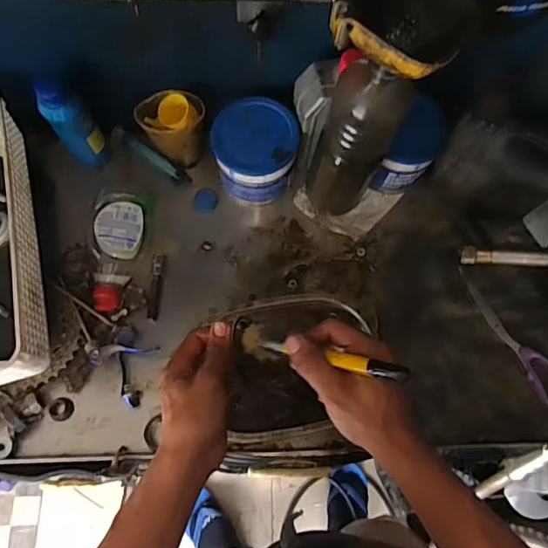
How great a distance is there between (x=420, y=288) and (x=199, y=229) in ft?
0.97

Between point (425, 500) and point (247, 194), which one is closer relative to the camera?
point (425, 500)

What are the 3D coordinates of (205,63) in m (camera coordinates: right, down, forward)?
(-0.077, -0.239, 0.553)

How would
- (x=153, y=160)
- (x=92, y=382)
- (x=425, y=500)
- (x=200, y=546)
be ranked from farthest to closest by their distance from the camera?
(x=200, y=546), (x=153, y=160), (x=92, y=382), (x=425, y=500)

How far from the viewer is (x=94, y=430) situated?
0.57 meters

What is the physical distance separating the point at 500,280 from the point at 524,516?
67.7cm

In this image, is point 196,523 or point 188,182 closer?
point 188,182

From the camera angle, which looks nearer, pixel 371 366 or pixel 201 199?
pixel 371 366

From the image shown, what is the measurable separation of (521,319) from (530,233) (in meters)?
0.12

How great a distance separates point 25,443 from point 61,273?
7.79 inches

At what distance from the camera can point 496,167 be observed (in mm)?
532

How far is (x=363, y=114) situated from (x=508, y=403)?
1.245 ft

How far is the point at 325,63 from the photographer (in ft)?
1.75

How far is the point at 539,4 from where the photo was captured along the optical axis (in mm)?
446

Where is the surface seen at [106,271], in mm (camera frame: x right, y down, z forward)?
(-200, -3, 594)

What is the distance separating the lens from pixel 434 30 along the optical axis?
1.300ft

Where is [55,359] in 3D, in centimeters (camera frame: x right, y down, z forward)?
(-24.8, 9.6, 56.9)

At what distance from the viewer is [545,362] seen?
0.58m

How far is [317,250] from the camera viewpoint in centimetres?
63.9

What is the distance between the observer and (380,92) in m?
0.44

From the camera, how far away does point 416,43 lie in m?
0.40

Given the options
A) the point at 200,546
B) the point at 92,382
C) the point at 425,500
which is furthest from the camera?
the point at 200,546

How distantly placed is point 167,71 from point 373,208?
0.31 meters
